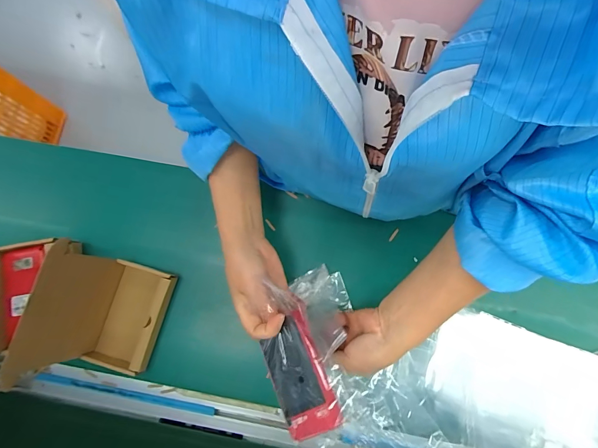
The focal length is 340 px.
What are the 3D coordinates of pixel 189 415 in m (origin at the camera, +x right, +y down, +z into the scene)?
(-0.147, 0.259, 0.468)

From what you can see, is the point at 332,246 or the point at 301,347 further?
the point at 332,246

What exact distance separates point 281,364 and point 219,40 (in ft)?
1.014

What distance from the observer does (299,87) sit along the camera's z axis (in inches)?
8.26

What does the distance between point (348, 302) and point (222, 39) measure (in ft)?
1.181

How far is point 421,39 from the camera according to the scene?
163 millimetres

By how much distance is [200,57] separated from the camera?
0.225 meters

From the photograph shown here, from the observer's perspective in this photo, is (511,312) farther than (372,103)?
Yes

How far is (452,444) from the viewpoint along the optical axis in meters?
0.430

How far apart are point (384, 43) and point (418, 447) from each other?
1.558ft

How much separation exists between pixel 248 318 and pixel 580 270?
0.975 feet

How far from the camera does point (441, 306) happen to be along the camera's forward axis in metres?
0.326

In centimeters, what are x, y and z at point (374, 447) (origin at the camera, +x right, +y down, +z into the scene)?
(9.7, 28.7, 43.7)

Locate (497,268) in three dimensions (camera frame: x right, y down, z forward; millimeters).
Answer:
(171, 39, 289)

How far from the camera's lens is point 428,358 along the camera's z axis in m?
0.452

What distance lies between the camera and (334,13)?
0.167 meters

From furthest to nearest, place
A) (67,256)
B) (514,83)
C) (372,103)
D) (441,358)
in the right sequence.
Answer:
(441,358)
(67,256)
(372,103)
(514,83)

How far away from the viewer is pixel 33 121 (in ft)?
5.057

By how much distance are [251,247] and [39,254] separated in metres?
0.302

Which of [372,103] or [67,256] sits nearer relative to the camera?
[372,103]

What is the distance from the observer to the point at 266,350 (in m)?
0.383

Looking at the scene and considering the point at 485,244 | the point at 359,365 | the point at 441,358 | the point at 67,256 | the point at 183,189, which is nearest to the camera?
the point at 485,244
